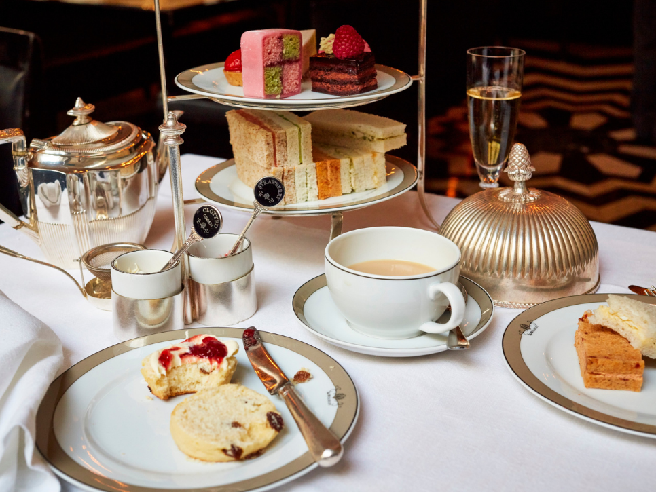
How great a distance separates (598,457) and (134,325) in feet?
1.52

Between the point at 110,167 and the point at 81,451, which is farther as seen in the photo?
the point at 110,167

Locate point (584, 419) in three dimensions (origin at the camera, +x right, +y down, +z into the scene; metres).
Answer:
(0.22, 0.15, 0.54)

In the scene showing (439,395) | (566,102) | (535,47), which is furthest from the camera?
(535,47)

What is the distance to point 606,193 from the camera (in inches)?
107

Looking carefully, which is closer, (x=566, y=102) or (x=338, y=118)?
(x=338, y=118)

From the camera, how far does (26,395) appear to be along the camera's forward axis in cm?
53

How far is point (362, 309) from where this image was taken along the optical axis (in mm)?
635

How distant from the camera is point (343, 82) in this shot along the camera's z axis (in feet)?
2.69

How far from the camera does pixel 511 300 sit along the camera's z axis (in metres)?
0.75

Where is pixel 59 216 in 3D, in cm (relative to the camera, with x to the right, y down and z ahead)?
(-35, -4, 83)

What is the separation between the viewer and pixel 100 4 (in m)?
3.01

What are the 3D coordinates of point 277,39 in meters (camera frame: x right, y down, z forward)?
(-0.06, -0.27, 0.82)

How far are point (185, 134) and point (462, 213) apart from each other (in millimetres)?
1445

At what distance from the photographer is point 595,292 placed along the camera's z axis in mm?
791

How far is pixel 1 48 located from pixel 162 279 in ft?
3.30

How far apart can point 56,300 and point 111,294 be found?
96 millimetres

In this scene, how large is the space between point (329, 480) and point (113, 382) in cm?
23

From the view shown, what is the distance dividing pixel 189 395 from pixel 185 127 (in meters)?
0.30

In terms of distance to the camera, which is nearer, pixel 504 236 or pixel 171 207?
pixel 504 236

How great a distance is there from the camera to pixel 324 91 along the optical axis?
2.76 feet

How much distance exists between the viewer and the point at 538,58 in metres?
5.12

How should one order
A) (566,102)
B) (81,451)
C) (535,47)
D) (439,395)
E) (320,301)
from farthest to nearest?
(535,47)
(566,102)
(320,301)
(439,395)
(81,451)
